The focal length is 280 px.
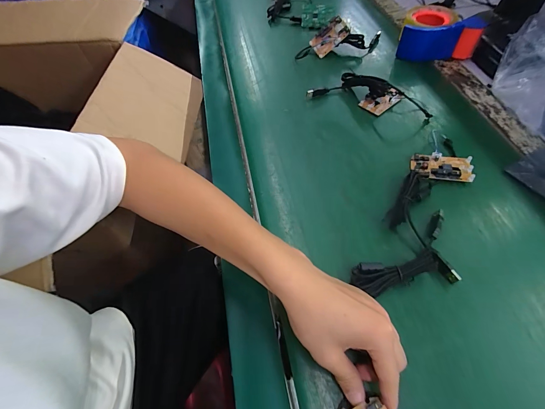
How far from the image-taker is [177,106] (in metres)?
0.57

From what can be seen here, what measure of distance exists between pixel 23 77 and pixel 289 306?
0.84 meters

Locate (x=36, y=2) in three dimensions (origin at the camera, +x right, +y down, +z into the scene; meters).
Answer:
(-0.610, -0.522, 0.715)

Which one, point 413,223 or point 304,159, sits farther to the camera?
point 304,159

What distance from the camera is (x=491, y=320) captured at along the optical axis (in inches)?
11.99

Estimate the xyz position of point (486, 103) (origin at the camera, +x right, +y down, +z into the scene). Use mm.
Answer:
(384, -181, 497)

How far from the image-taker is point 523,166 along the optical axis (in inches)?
16.27

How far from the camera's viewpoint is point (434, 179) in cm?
40.6

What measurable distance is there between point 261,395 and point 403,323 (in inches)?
6.54

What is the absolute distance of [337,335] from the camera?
237 mm

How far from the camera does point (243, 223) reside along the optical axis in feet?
0.92

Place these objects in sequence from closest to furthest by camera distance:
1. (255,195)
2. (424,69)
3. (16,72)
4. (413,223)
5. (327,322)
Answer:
(327,322), (413,223), (255,195), (424,69), (16,72)

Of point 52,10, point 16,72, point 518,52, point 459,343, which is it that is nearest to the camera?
point 459,343

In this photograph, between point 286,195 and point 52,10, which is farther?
point 52,10

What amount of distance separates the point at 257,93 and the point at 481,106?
1.351 feet

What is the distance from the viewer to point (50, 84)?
2.245 ft

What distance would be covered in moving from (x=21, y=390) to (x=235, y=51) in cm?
66.7

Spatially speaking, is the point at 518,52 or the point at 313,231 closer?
the point at 313,231

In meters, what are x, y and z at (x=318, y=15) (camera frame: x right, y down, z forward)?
(0.112, -0.458, 0.672)

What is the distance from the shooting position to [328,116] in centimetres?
50.1

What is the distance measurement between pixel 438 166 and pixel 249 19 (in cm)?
63.7

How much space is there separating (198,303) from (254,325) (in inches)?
12.39

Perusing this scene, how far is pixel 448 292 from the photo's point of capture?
0.32m
